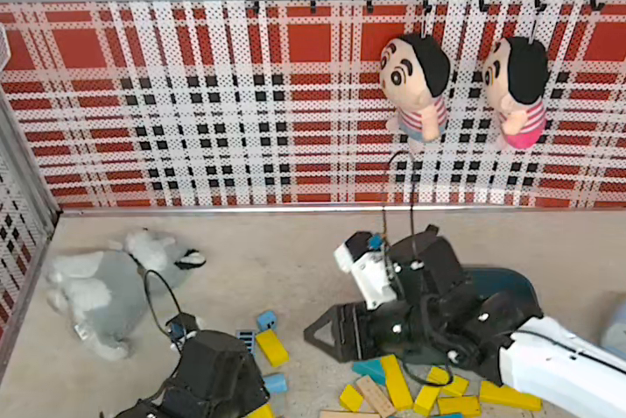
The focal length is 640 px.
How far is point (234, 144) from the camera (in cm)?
117.7
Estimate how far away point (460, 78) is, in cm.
107.3
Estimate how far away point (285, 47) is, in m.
1.022
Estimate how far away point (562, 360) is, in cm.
55.9
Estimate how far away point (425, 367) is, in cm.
100.9
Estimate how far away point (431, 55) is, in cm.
95.0
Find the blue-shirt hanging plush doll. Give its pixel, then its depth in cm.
(415, 67), 92.8 cm
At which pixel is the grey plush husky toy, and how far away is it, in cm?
(104, 294), 99.0 cm
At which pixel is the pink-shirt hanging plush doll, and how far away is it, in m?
(517, 67), 0.956 m
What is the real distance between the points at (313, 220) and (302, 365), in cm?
32.9
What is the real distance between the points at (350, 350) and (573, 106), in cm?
68.0
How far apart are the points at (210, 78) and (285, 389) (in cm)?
52.3
